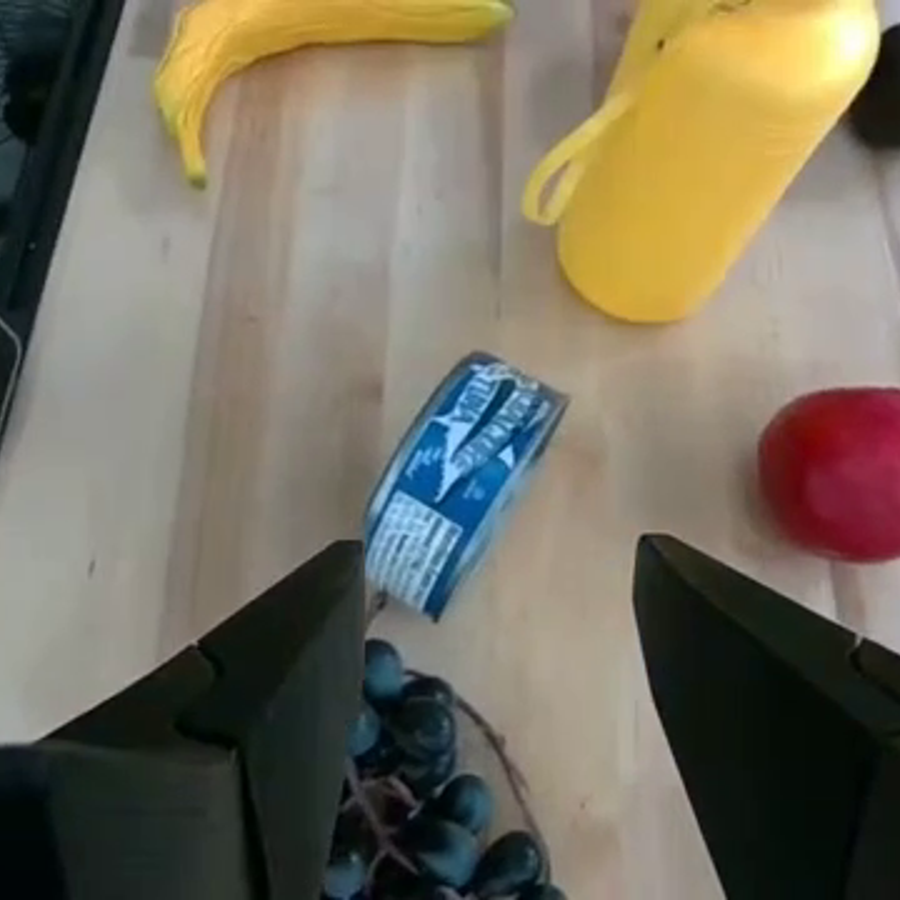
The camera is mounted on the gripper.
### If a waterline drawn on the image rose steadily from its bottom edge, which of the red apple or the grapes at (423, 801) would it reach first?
the grapes

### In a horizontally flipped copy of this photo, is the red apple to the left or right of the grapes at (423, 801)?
left

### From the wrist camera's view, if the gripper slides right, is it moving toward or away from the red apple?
toward

